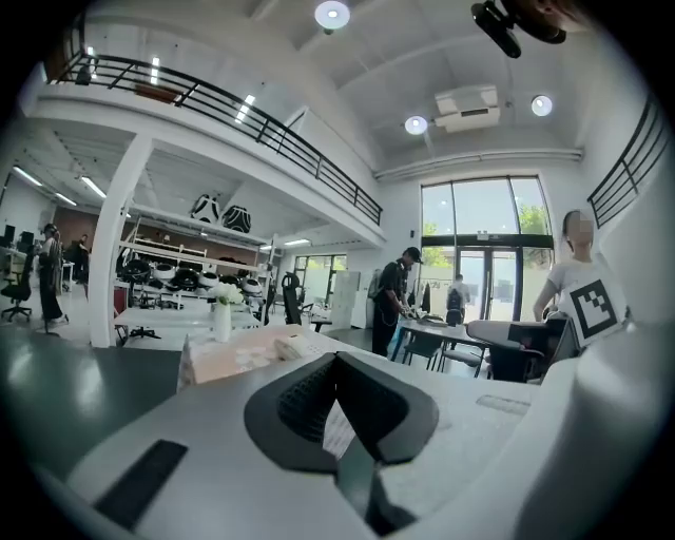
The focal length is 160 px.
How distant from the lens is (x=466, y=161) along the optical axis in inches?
112.67

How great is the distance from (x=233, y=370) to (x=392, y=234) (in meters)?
4.651

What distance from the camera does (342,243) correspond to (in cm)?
537.6

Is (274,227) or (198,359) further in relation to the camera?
(274,227)

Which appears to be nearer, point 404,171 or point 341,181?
point 341,181

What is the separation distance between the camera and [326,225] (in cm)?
351.0

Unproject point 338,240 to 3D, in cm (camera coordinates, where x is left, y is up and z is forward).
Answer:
(-8.2, 104.0, 524.5)

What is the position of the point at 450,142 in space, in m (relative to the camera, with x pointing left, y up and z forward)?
(-3.117, 3.504, 3.044)

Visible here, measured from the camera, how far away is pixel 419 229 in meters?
3.927

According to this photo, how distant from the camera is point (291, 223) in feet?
13.445

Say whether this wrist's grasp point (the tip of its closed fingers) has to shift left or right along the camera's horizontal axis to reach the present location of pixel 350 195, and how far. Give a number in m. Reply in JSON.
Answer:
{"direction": "right", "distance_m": 0.357}

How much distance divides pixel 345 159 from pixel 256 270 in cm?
349.9

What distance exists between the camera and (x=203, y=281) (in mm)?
1604

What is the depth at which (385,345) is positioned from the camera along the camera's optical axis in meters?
1.821

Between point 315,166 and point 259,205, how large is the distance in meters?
1.459

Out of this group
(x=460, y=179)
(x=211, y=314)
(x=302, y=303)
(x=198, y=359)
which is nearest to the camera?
(x=198, y=359)

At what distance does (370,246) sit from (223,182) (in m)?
3.938

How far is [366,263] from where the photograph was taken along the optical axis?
15.577ft

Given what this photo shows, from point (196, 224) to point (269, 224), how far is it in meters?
2.939

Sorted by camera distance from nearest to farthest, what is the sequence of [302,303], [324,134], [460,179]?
1. [324,134]
2. [460,179]
3. [302,303]

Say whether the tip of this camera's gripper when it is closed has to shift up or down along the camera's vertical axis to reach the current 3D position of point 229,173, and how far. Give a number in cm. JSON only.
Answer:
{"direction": "up", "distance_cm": 138.3}

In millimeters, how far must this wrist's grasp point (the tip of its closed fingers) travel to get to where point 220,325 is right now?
725

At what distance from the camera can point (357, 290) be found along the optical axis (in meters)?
4.424

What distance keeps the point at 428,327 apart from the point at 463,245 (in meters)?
3.033

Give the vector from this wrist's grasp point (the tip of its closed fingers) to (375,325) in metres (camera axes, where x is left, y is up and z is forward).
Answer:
(-0.485, -0.596, 1.751)

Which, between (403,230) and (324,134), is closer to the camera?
(324,134)

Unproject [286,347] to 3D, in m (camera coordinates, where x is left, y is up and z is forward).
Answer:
(0.184, -0.283, 0.552)
